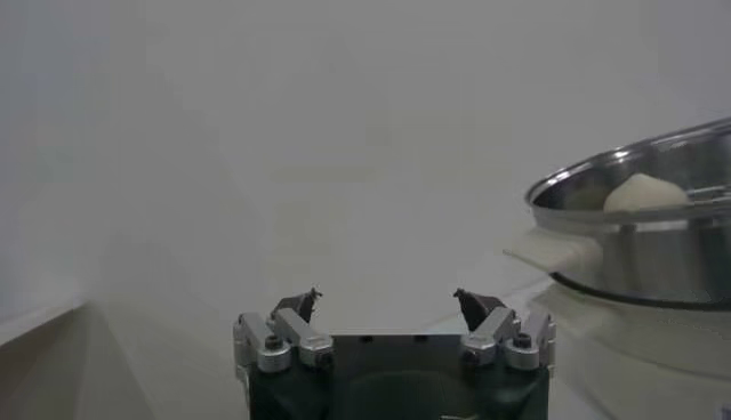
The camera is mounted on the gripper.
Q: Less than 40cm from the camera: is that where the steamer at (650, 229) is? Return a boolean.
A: true
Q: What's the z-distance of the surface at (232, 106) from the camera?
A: 60.0cm
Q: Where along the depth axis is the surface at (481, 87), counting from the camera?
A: 63.5cm
